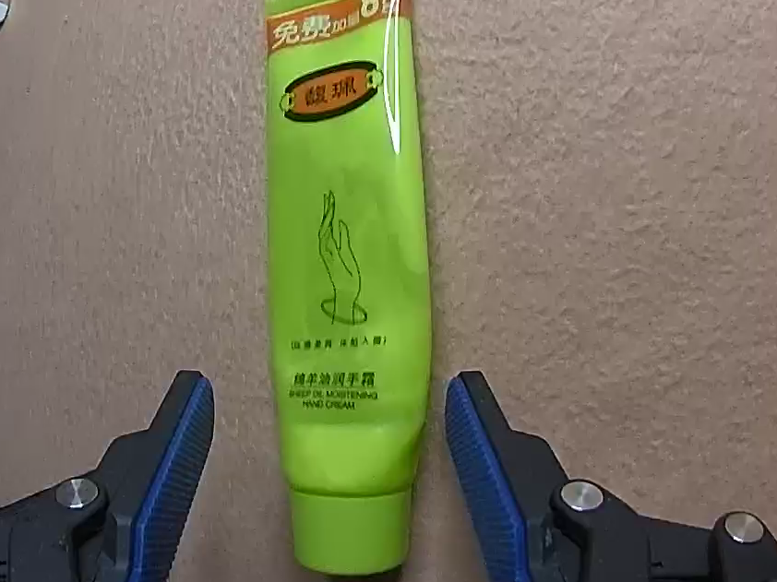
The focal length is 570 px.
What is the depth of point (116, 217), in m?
0.191
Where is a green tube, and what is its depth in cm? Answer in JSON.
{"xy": [347, 207], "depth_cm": 13.1}
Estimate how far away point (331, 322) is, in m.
0.128
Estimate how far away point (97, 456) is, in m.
0.187
